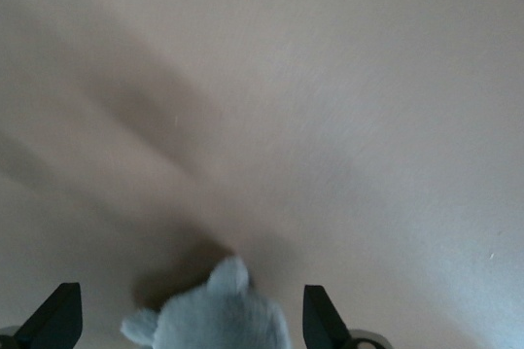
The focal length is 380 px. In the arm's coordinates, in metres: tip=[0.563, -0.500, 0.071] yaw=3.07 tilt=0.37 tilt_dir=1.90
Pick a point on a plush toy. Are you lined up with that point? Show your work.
Plush toy: pixel (213, 334)
Going straight down, the gripper lands at: (180, 218)
Gap right in the picture ≈ 0.011 m
Gap up in the picture ≈ -0.040 m
Picture right, in the arm's axes = (cos(yaw), sin(yaw)) = (cos(3.07), sin(3.07)) = (-0.997, 0.072)
Picture up, in the arm's axes = (-sin(yaw), cos(yaw)) = (-0.072, -0.997)
Move = gap right × picture right + gap up × picture up = 0.011 × (-0.997, 0.072) + (-0.040) × (-0.072, -0.997) = (-0.008, 0.041) m
Target = tip + move = (0.563, -0.500) + (-0.008, 0.041) = (0.555, -0.459) m
Length of the move = √((-0.008)² + 0.041²) = 0.042 m
Lined up (within 0.02 m)? 0.042 ≥ 0.02, so no
